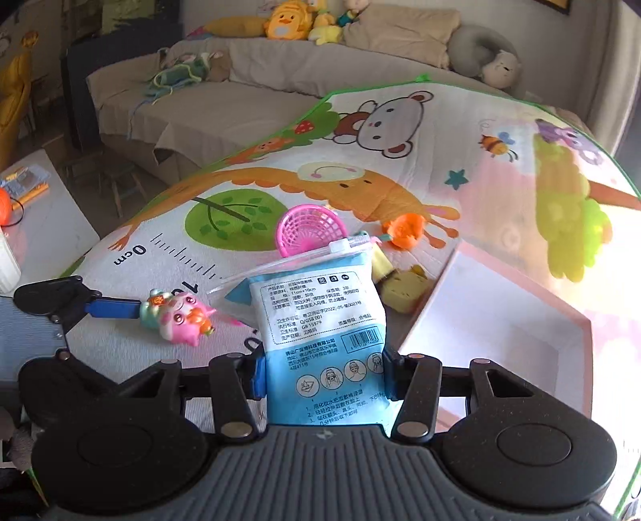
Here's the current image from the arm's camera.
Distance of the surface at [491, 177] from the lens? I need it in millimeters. 452 millimeters, roughly.
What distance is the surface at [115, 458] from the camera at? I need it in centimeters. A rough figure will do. The surface at [115, 458] sits about 4 centimeters away.
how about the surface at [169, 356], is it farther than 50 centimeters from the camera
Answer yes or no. No
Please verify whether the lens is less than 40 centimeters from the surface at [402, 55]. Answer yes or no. No
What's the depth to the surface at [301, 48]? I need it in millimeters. 1137 millimeters or so.
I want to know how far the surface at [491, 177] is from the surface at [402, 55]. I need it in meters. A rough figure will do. It's about 0.85 meters.
